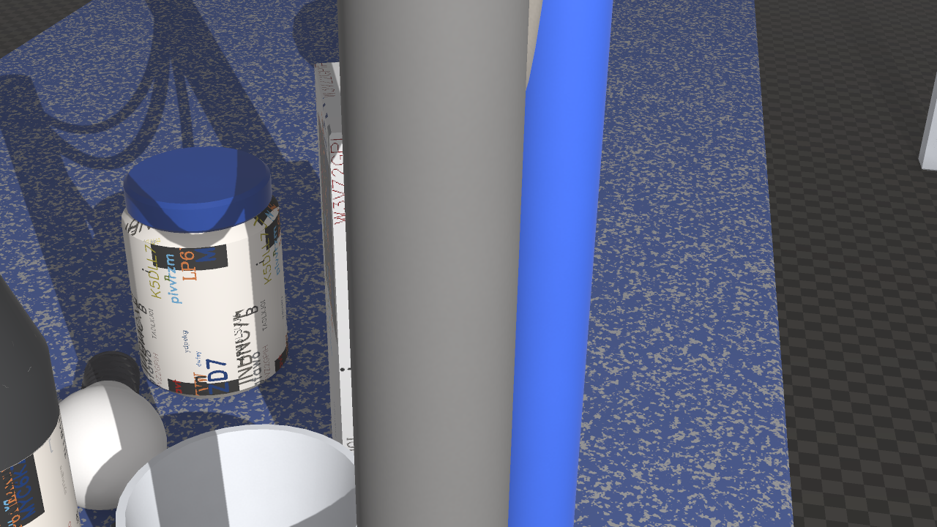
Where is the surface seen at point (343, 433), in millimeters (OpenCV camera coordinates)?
(-47, 64, 452)

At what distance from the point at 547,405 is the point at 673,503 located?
0.169 meters

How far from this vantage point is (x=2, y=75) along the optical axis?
0.986 m

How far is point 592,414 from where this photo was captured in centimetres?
59.1

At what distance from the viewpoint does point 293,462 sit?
1.430 feet

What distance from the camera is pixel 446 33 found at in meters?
0.131

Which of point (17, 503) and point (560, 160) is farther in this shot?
point (17, 503)

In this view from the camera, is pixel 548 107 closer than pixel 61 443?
Yes

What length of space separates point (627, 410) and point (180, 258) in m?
0.226

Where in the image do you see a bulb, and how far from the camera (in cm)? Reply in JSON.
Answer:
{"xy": [109, 430], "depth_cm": 49.7}

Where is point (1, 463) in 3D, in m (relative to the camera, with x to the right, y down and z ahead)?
(-0.141, 0.060, 0.365)

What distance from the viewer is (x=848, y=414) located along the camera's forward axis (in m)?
1.832

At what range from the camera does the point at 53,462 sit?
0.386 metres

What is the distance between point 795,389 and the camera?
1890mm

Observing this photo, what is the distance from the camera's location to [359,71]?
137 mm

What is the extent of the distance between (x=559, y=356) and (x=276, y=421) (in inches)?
9.39

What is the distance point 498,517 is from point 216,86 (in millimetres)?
848

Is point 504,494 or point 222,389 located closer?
point 504,494
